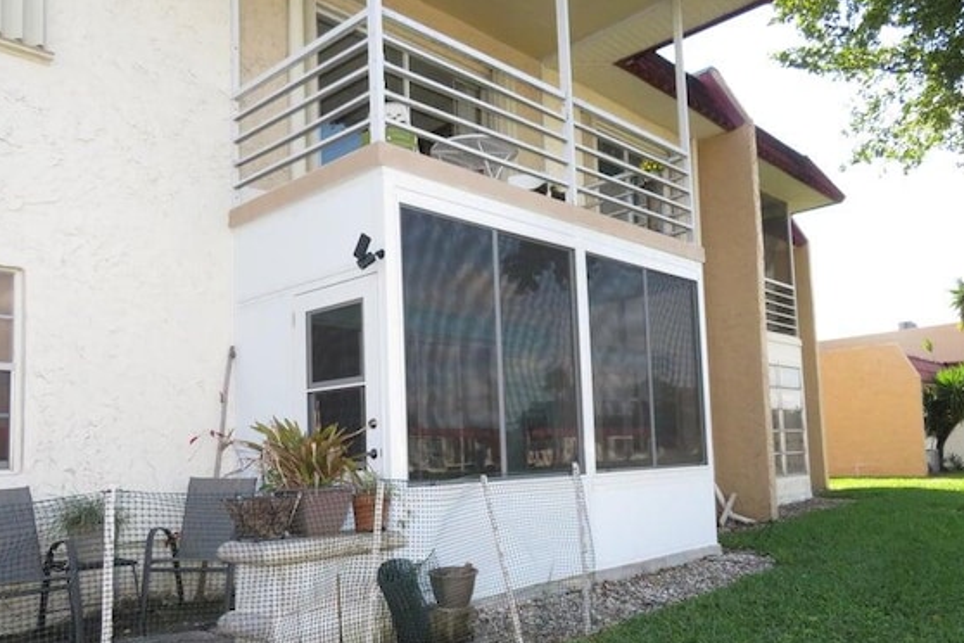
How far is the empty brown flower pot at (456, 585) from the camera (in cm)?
510.9
